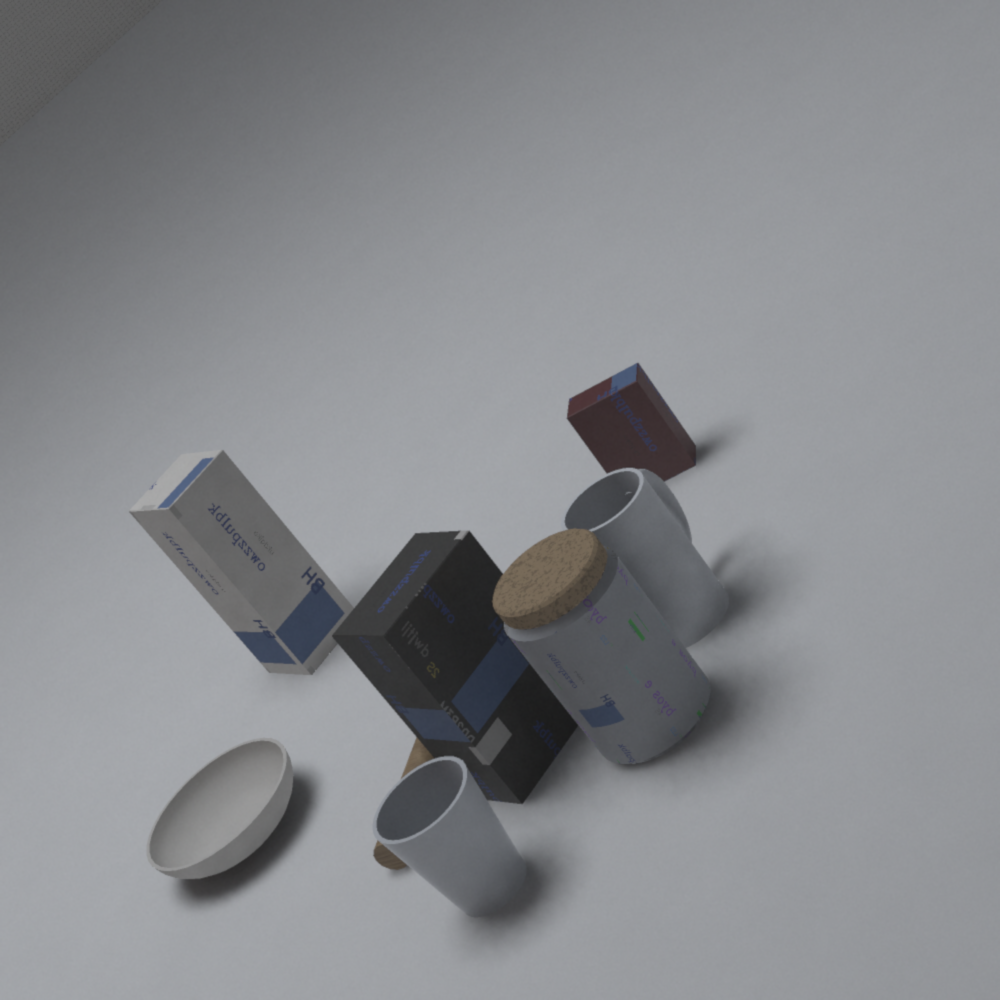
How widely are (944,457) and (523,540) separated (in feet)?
1.298

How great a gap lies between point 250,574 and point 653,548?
16.91 inches

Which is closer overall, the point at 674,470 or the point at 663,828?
the point at 663,828

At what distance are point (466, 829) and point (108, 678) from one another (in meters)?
0.776

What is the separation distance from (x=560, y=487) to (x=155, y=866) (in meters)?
0.452

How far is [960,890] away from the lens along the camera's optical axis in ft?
3.328

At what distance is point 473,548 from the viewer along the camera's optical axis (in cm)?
129.4

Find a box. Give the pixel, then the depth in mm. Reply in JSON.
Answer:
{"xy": [456, 665], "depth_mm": 1281}

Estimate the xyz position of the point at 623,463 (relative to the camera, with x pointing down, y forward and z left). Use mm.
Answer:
(-28, 1536, -96)

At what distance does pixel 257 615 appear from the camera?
1.617 m

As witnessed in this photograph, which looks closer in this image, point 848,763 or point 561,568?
point 848,763

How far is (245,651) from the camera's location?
1.758 meters

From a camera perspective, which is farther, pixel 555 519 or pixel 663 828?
pixel 555 519

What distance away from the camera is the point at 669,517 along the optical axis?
1323 millimetres

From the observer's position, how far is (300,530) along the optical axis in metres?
1.899

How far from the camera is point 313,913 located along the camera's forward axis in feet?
4.459

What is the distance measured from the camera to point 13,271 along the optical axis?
3669 millimetres

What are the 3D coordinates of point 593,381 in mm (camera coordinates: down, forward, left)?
(-106, 1766, -84)
